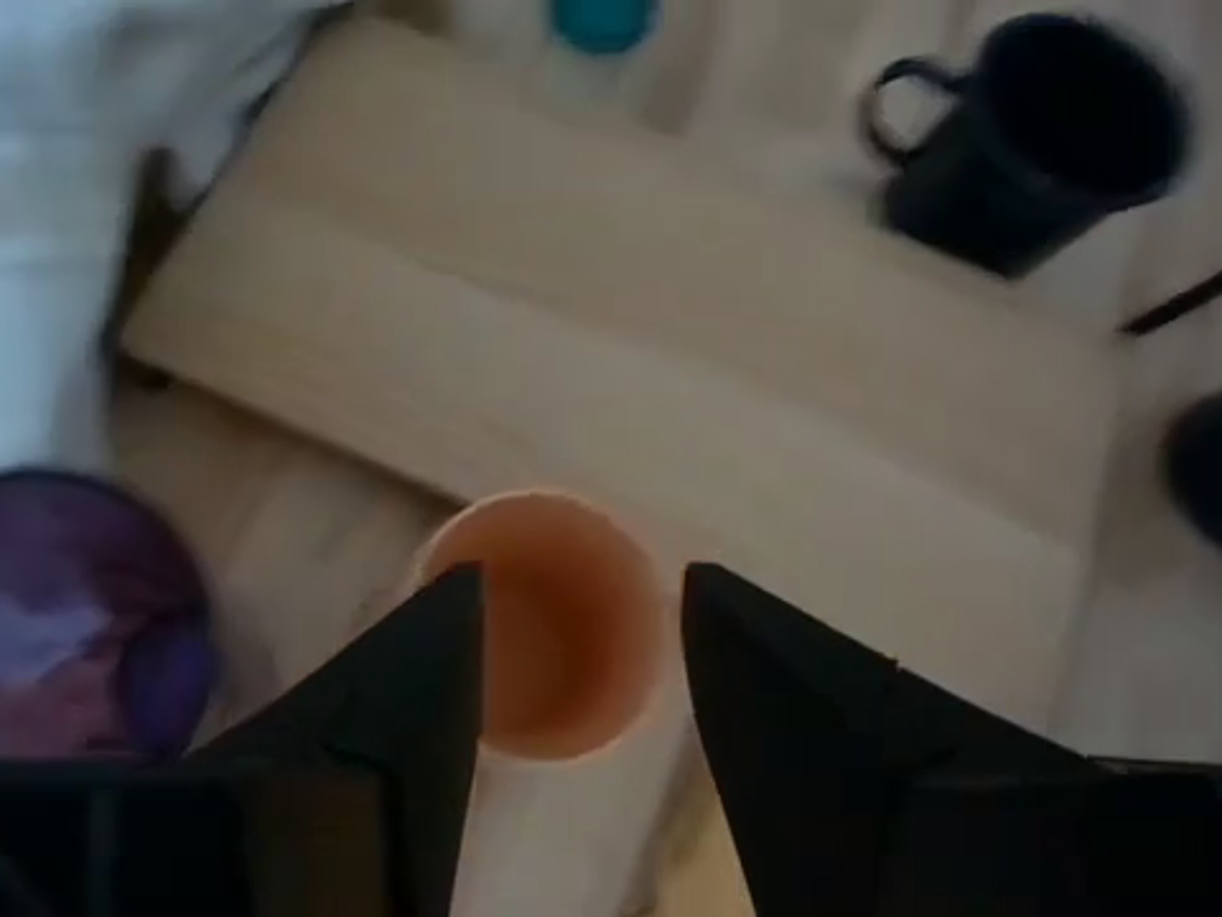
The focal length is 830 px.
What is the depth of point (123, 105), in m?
0.225
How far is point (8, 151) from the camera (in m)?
0.208
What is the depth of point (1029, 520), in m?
0.354
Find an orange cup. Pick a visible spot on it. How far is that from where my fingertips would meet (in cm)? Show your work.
Where the fingertips would meet: pixel (598, 610), depth: about 11.0 cm
Orange cup: pixel (538, 625), depth: about 30.9 cm
Ahead = object depth - fingertip depth = 30.9 - 11.0 = 19.9 cm
Right of the fingertips: about -0.4 cm
Down from the fingertips: about 4.0 cm
Straight-line distance = sqrt(ahead^2 + right^2 + down^2) = sqrt(19.9^2 + (-0.4)^2 + 4.0^2) = 20.3 cm
